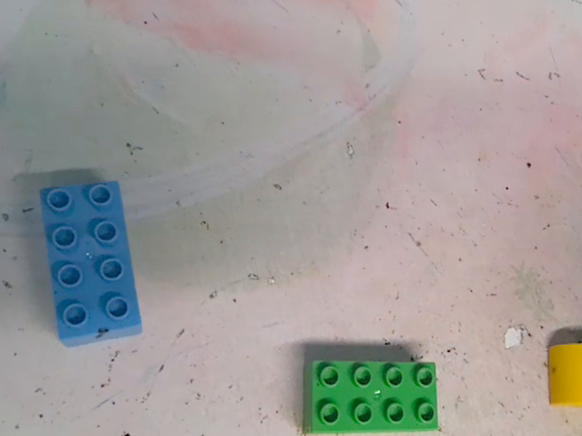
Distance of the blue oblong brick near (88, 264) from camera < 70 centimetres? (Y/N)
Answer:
Y
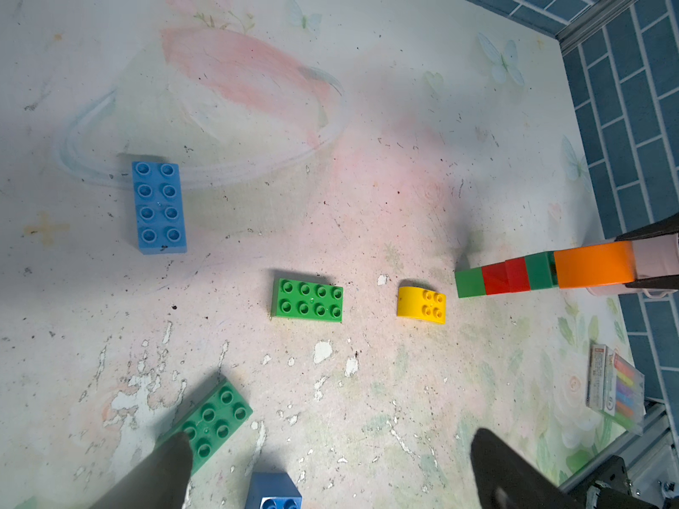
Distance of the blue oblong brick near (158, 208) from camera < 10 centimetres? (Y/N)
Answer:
N
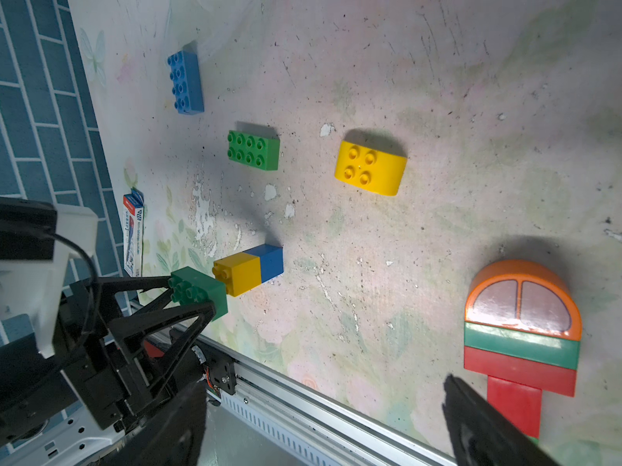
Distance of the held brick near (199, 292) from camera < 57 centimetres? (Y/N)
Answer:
Y
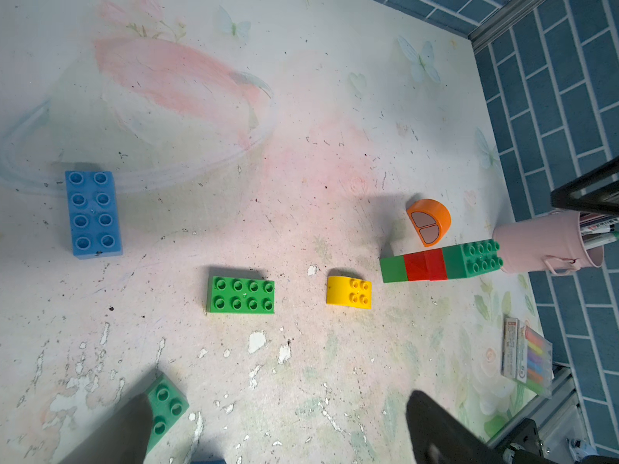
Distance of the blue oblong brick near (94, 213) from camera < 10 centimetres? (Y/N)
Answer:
N
